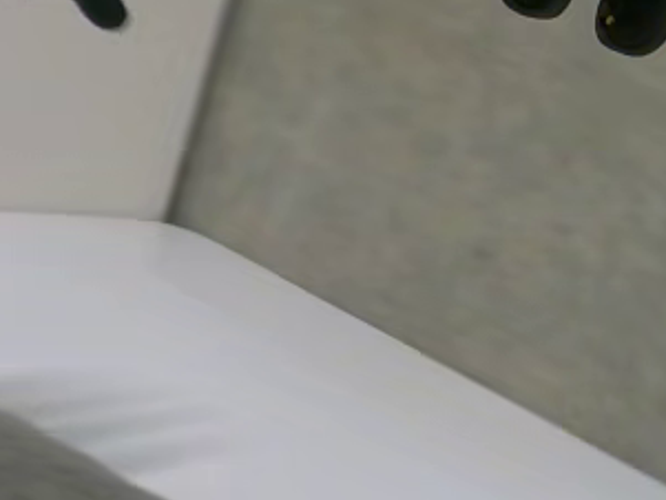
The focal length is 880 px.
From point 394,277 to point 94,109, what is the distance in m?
0.326

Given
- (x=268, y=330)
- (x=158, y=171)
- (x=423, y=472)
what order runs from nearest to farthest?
1. (x=423, y=472)
2. (x=268, y=330)
3. (x=158, y=171)

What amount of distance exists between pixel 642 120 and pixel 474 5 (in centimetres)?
17.6

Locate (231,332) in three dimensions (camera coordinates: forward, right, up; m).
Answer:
(0.637, -0.075, -0.061)

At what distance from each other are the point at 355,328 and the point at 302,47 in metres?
0.286

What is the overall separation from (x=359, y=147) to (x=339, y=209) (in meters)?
0.061

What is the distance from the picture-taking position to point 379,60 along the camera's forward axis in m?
0.799

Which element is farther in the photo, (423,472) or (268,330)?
(268,330)

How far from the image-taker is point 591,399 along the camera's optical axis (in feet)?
2.219

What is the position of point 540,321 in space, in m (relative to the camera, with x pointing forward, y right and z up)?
(0.702, 0.163, -0.057)

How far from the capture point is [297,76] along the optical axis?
0.856 meters

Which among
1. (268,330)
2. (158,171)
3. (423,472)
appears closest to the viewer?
(423,472)

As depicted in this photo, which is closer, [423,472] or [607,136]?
[423,472]

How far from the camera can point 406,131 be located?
2.560 ft

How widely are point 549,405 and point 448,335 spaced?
0.340ft

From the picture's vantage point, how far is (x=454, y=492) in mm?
501

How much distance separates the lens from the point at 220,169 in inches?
36.01

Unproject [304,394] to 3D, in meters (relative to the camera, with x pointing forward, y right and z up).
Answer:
(0.565, -0.019, -0.094)

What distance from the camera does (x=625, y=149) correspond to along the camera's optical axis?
666 millimetres

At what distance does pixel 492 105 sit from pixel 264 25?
27.5 cm

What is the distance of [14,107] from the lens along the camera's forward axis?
751 millimetres

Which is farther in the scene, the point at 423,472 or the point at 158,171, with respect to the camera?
the point at 158,171

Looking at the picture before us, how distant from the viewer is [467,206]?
742 mm
